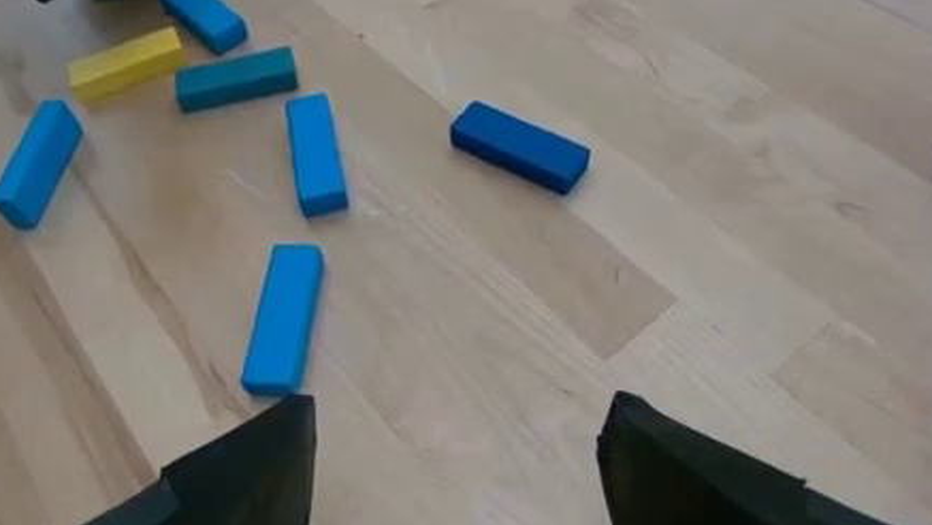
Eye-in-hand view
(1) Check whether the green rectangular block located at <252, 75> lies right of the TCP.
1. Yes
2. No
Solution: 2
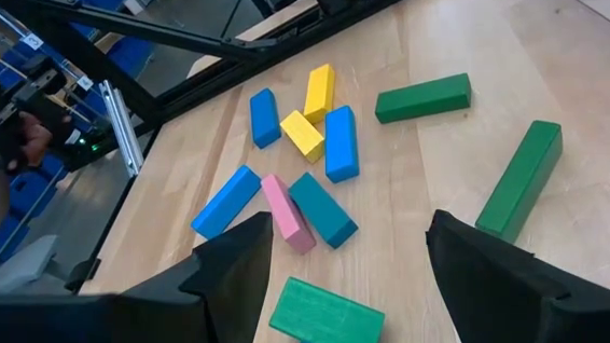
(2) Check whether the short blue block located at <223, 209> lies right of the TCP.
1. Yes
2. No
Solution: 2
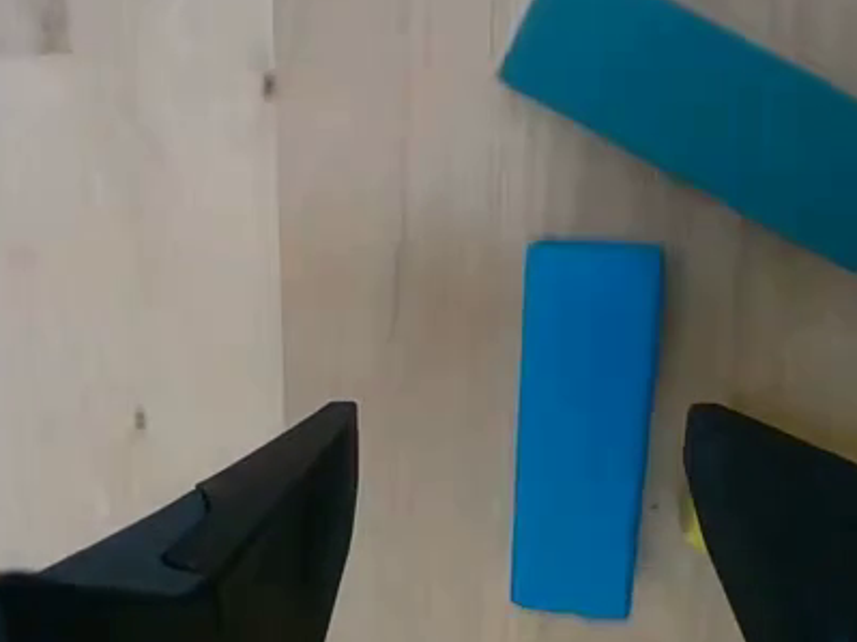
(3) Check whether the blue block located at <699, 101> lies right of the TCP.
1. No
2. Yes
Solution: 2
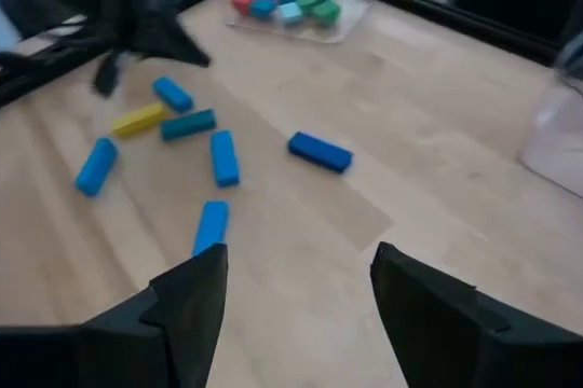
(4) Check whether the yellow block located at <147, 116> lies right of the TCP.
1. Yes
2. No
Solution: 2
